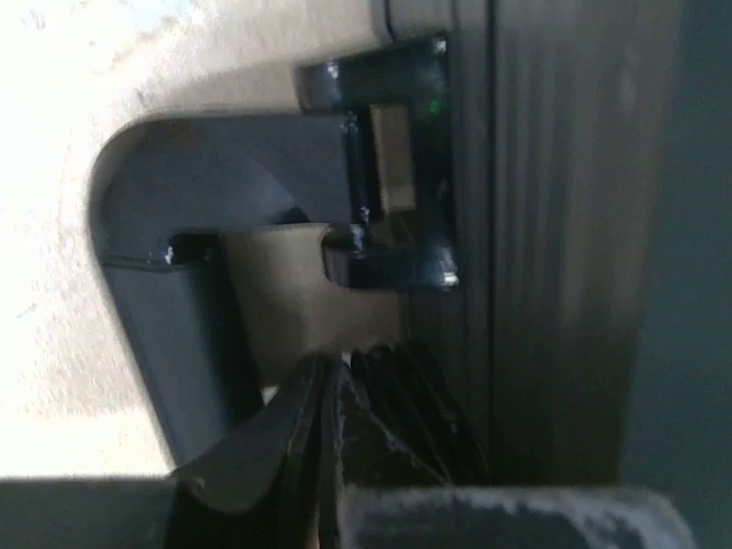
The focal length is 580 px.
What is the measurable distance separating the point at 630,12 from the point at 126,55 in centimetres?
9.7

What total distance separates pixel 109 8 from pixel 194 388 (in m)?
0.07

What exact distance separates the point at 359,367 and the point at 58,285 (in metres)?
0.07

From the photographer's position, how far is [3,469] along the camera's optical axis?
0.14m

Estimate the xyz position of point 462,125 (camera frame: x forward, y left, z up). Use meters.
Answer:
(0.074, -0.012, 0.019)

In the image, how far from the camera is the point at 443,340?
0.10m

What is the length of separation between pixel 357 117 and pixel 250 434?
51 millimetres

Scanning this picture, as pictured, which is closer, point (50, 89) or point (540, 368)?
point (540, 368)

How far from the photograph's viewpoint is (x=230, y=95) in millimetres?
116

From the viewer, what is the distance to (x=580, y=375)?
5.8 centimetres

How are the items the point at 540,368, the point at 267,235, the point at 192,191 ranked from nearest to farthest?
the point at 540,368 < the point at 192,191 < the point at 267,235

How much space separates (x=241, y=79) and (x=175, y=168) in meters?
0.03

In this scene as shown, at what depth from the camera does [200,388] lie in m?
0.12

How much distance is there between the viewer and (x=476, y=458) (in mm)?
98

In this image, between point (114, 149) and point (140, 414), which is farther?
point (140, 414)

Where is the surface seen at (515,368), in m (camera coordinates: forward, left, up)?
(0.075, -0.019, -0.012)

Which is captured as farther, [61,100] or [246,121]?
[61,100]

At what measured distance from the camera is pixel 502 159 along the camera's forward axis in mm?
65

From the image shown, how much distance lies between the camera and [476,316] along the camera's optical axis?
0.09m

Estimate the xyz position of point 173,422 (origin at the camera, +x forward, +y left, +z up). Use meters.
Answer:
(0.124, 0.041, -0.032)

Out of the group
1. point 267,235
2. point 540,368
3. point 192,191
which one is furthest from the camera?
point 267,235

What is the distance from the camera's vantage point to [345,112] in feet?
0.26
